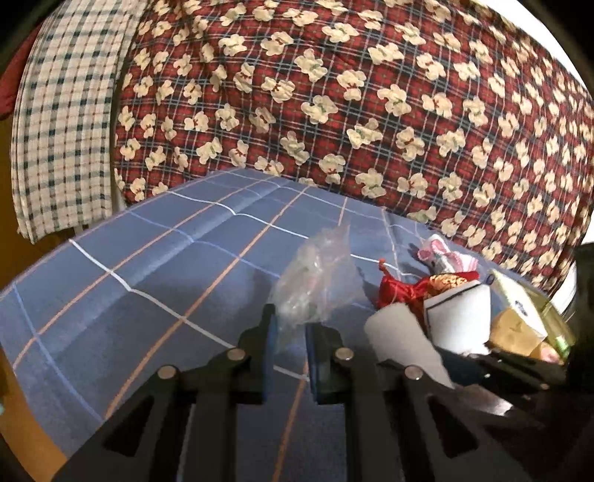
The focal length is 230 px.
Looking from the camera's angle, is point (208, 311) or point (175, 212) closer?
point (208, 311)

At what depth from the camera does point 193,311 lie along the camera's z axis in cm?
14.9

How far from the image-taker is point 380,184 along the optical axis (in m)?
0.47

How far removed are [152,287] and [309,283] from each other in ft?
0.42

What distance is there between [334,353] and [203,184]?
37.3 centimetres

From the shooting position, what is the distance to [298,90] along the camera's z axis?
0.39 meters

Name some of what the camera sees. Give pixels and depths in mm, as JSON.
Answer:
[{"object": "blue checked cloth", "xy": [149, 267], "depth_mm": 171}, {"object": "floral quilt", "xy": [371, 93], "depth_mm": 358}]

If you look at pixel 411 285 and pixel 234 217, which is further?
pixel 234 217

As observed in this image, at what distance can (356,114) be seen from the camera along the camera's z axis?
1.294ft

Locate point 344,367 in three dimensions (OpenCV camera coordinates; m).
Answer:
(0.019, 0.040, 0.070)

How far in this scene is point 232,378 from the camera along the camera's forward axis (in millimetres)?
68

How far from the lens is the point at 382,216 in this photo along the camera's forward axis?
450mm

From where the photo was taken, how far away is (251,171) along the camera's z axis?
0.52 m

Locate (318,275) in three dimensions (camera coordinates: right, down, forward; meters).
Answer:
(0.013, 0.010, 0.106)

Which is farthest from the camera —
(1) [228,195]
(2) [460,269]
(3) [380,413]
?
(1) [228,195]

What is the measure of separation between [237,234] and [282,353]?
15.2 centimetres

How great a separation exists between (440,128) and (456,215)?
221mm

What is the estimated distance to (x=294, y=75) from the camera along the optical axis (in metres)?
0.38
